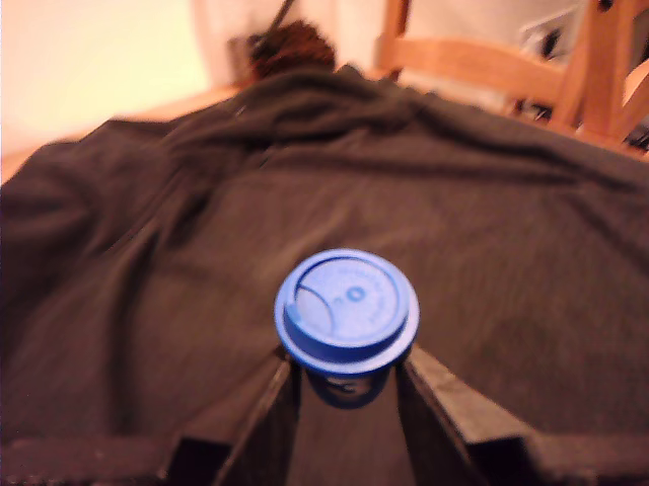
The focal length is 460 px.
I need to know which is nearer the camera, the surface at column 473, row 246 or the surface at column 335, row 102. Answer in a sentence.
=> Pretty sure it's the surface at column 473, row 246.
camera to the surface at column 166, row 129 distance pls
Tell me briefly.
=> Close to 464 mm.
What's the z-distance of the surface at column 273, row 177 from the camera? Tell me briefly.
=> 432 mm.
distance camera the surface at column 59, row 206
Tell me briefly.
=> 358 mm or so.
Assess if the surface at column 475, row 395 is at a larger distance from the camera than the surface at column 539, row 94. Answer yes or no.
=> No.
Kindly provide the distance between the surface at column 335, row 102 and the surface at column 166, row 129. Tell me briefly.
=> Close to 173 mm.
